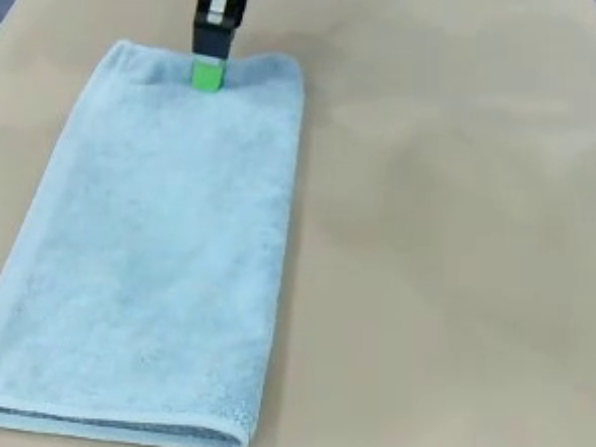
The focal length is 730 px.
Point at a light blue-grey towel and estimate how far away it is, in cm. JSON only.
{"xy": [132, 312], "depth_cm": 43.8}
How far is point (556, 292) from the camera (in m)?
0.46
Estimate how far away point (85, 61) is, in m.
0.59
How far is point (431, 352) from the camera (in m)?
0.43
